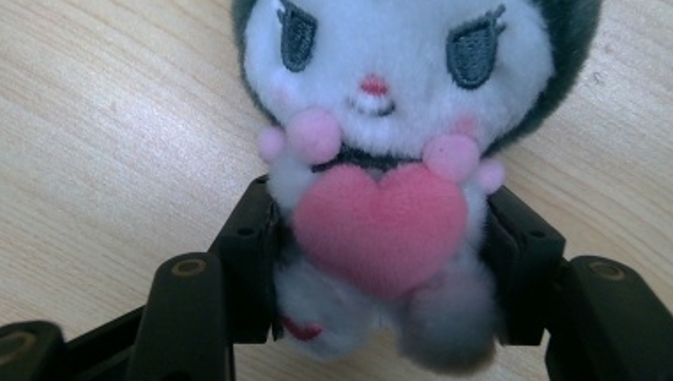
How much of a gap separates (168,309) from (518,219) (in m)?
0.067

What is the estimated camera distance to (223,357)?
0.167 feet

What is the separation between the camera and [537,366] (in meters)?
0.124

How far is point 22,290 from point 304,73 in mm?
126

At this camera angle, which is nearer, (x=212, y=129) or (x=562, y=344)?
(x=562, y=344)

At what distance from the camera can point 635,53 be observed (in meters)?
0.105

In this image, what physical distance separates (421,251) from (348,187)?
0.018 meters

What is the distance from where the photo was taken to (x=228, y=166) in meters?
0.117

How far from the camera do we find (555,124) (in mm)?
110

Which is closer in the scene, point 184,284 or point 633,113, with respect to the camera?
point 184,284

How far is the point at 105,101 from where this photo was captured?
116 millimetres

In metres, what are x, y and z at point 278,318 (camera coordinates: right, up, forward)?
(-0.012, -0.027, 0.082)

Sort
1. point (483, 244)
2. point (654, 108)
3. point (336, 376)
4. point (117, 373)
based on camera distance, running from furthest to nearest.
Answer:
point (336, 376)
point (654, 108)
point (483, 244)
point (117, 373)

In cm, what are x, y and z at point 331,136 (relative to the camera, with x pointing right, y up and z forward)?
(-0.1, 1.0, 7.4)

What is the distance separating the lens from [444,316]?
0.073 meters

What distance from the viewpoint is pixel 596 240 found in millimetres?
115

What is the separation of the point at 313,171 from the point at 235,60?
0.053 meters

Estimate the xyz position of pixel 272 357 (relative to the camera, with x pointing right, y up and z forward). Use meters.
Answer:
(-0.021, -0.056, 0.129)

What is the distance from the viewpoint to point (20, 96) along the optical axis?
0.117 metres

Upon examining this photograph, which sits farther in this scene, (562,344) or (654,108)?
(654,108)

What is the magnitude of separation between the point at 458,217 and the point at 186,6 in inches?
3.75

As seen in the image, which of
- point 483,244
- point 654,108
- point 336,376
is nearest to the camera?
point 483,244

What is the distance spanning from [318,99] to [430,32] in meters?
0.024
